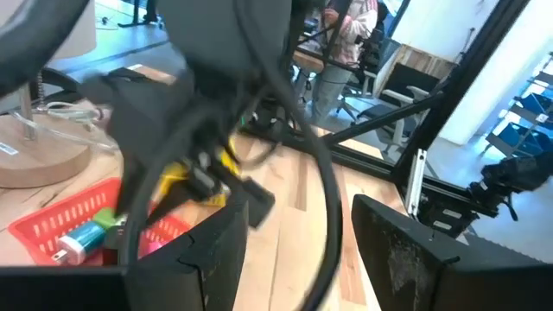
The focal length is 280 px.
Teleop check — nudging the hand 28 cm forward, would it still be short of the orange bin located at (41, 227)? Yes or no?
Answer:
No
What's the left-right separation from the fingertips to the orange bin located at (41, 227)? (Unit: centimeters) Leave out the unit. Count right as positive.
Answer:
-24.6
